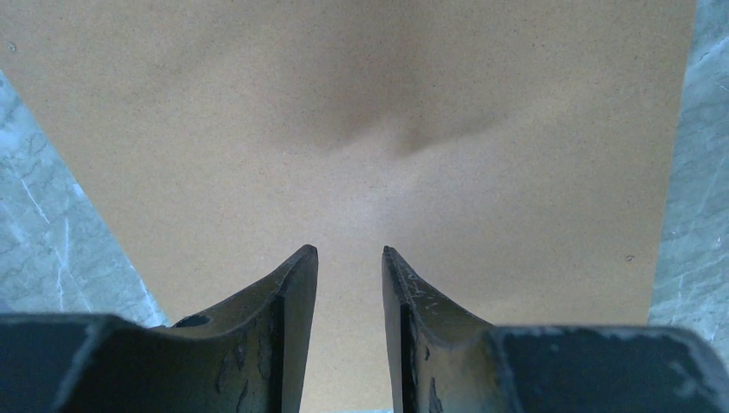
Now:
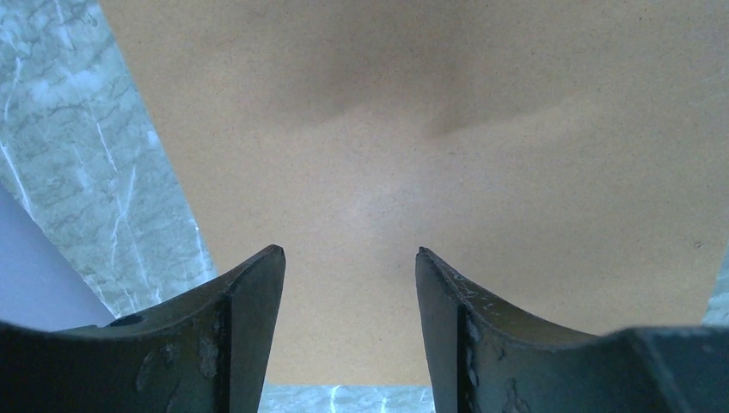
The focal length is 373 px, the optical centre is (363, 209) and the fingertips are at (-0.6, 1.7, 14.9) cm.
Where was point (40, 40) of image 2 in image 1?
out of view
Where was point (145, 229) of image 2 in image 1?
[88, 277]
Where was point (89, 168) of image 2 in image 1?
[22, 222]
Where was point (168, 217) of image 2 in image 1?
[108, 264]
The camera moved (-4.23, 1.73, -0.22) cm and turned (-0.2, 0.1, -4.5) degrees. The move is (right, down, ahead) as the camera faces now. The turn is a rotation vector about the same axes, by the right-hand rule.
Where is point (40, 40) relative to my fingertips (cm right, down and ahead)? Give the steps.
Same point in image 1: out of view, so can't triangulate
Depth by eye: about 20.1 cm
Right of the camera: about -17.7 cm
Down from the camera: about -9.2 cm
Offset = (right, down, depth) - fingertips = (-17.7, -9.2, 20.1) - (-0.6, 1.7, 14.9) = (-17.1, -10.9, 5.2) cm
Between the fingers? no
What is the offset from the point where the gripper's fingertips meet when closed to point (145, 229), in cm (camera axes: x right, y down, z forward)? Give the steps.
Same point in image 1: (88, 277)
Lens distortion: small
With the camera's turn undone = (88, 277) rotated by (0.2, -0.1, 4.5) degrees = (83, 254)
Disparity in x = 83 - 145 = -62 px
Pixels from centre = 83 - 363 = -280 px
Depth = (focal length * move right - pixels from centre * move ahead) / disparity = (373 * (-4.23) - (-280) * (-0.22)) / (-62) = (-1577.79 - 61.6) / (-62) = -1639.39 / (-62) = 26.4 cm
Right of the camera: about -15.6 cm
Down from the camera: about 1.5 cm
Offset = (right, down, depth) - fingertips = (-15.6, 1.5, 26.4) - (-0.6, 1.7, 14.9) = (-15.0, -0.2, 11.5) cm
Between the fingers? no
